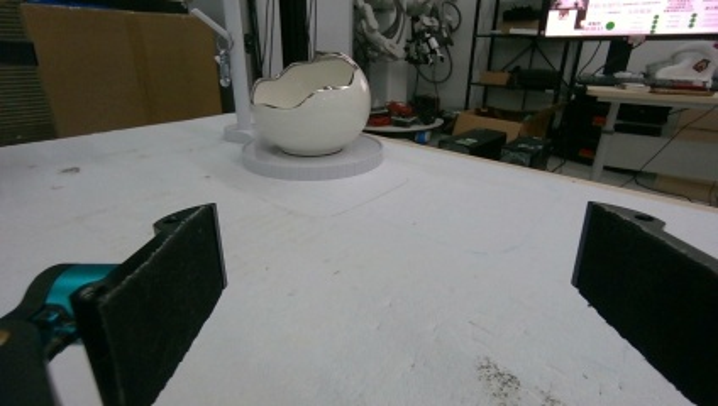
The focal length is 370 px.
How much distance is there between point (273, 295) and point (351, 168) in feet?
0.666

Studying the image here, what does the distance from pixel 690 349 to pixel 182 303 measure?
0.310ft

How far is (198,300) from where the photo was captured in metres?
0.082

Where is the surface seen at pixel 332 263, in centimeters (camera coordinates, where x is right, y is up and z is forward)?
(-1.7, -3.9, 23.9)

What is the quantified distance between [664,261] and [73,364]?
0.217 metres

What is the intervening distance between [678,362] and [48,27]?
207.8 cm

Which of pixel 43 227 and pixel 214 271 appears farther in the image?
pixel 43 227

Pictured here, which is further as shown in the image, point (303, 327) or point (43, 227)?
point (43, 227)

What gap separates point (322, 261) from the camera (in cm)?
24.2

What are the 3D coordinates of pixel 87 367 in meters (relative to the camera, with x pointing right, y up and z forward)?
(-0.121, -0.074, 0.163)

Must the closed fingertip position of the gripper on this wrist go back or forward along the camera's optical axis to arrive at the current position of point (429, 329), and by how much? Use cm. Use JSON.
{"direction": "forward", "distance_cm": 7.3}

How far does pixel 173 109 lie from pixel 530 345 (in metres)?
2.083

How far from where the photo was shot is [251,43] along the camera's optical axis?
192.3cm

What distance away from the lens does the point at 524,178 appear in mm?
382

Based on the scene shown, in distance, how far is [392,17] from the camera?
288.3 centimetres

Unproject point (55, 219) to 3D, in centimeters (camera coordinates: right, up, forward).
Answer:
(-24.3, -1.3, 29.3)

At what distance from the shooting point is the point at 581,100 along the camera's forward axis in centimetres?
230.9

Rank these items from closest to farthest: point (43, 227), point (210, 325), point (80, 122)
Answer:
1. point (210, 325)
2. point (43, 227)
3. point (80, 122)

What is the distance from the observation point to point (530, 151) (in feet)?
5.252

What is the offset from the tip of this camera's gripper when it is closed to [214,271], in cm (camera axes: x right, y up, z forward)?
(-4.5, -1.1, -2.1)

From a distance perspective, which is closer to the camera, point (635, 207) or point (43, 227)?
point (43, 227)

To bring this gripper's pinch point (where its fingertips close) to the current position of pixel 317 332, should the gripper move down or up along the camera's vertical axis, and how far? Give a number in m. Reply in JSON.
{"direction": "down", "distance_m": 0.058}

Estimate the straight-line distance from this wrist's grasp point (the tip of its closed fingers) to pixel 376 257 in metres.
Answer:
0.136

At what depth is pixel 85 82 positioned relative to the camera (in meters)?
1.608

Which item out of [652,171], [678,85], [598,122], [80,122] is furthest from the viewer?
[598,122]

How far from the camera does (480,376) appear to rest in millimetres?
160

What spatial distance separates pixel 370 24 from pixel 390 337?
2892 millimetres
